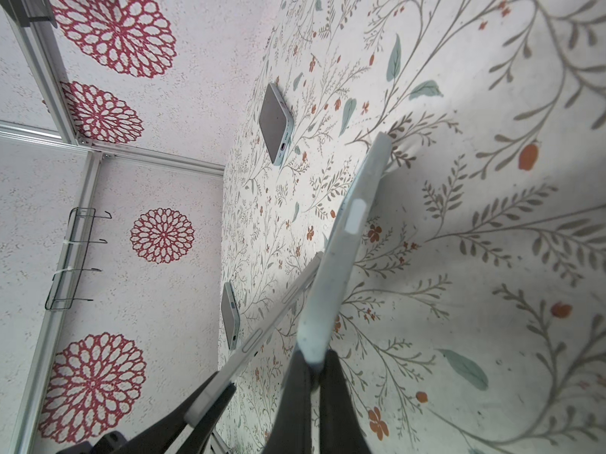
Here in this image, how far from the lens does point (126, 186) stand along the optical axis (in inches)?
32.14

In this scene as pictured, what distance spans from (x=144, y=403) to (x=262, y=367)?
1.596 ft

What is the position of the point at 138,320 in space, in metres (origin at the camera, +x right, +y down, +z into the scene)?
(-0.443, 0.236, 0.720)

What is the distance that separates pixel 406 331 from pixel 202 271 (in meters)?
0.78

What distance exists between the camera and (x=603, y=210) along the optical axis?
0.279ft

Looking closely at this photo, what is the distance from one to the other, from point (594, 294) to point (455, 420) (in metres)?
0.09

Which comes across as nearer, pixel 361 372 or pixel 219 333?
pixel 361 372

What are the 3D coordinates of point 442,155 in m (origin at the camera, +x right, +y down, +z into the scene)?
(0.083, -0.039, 0.144)

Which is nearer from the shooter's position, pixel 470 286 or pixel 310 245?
pixel 470 286

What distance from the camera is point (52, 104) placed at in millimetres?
648

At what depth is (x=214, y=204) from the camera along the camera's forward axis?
0.92m

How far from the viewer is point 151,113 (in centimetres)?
72.6

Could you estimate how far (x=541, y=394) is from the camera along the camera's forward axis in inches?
3.86

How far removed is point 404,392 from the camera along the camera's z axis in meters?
0.16

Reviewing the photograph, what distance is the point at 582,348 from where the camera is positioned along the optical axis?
0.09 m

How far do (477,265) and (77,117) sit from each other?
96.3cm

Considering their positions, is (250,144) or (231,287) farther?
(231,287)
